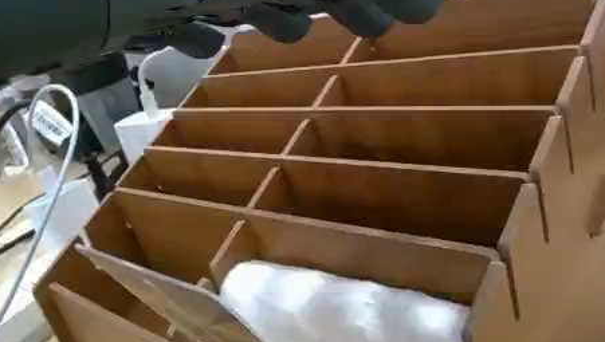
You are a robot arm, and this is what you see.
**Question:** Roughly how much farther back than point (594, 99) is point (252, 166), in centimeters? Leave out the unit.
**Answer:** 5.2

**Question:** How far into the scene is point (521, 89), counting from the camera, in centimeters? Leave out the unit.
**Answer:** 20.4

**Question:** Which of these two is further from the camera: point (564, 130), point (305, 208)?
**Answer:** point (305, 208)

**Question:** For this image, determine the depth of point (234, 238). [centimeters] Leave out the unit.
**Answer:** 21.5

**Question:** Point (597, 114): less than 27 cm from camera? Reply YES or NO.
**Answer:** YES.

